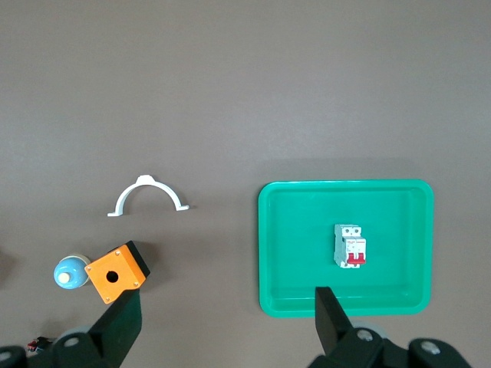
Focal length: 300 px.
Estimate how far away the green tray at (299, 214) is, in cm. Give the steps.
True span: about 33.3 cm
Edges: (258, 250), (431, 246)
Span in the image = sqrt((431 - 258)^2 + (250 - 246)^2) = 173 px
Depth = focal length * true span / span in the image = 300 * 33.3 / 173 = 57.7 cm
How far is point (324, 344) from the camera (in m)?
0.13
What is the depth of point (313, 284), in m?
0.59
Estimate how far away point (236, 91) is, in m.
0.56
